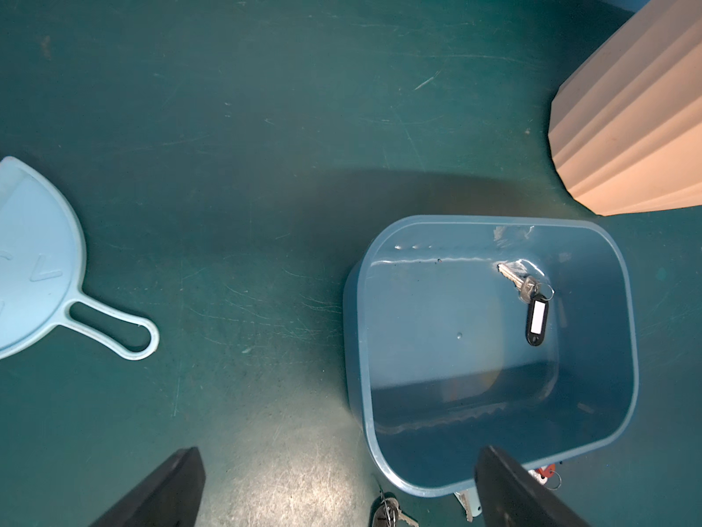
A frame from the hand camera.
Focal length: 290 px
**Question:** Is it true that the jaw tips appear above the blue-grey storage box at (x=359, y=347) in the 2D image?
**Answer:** No.

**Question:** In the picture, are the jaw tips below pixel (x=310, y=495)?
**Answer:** No.

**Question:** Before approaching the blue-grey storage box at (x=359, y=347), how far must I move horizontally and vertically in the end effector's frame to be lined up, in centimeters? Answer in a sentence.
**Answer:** To center the blue-grey storage box at (x=359, y=347) on the tool axis, the gripper moves 1.1 centimeters to the right and 2.1 centimeters down.

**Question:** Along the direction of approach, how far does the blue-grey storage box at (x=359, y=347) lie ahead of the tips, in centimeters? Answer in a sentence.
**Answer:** The gripper's remaining advance to be level with the blue-grey storage box at (x=359, y=347) is 7.2 centimeters.

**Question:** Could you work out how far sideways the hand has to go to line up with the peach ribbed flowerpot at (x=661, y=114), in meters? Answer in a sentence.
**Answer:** For the fingers to line up with the peach ribbed flowerpot at (x=661, y=114), the hand should shift 0.240 meters to the right.

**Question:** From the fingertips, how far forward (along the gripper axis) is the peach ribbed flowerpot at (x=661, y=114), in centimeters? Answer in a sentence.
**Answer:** The peach ribbed flowerpot at (x=661, y=114) lies ahead of the gripper tips, along the gripper axis, by 18.6 centimeters.

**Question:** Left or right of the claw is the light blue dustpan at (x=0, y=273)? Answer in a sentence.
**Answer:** Compared with the jaws, the light blue dustpan at (x=0, y=273) is off to the left.

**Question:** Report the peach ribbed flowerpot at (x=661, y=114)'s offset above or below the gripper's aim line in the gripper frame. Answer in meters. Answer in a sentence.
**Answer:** The up/down move of the end effector in its own frame that lines it up with the peach ribbed flowerpot at (x=661, y=114) is 0.092 meters up.

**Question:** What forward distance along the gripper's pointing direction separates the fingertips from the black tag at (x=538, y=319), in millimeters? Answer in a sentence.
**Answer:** The along-axis distance from the fingertips to the black tag at (x=538, y=319) works out to 177 millimeters.

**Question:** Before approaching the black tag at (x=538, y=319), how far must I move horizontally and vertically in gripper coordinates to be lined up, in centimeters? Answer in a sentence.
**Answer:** To center the black tag at (x=538, y=319) on the tool axis, the gripper moves 19.3 centimeters to the right and 7.3 centimeters down.

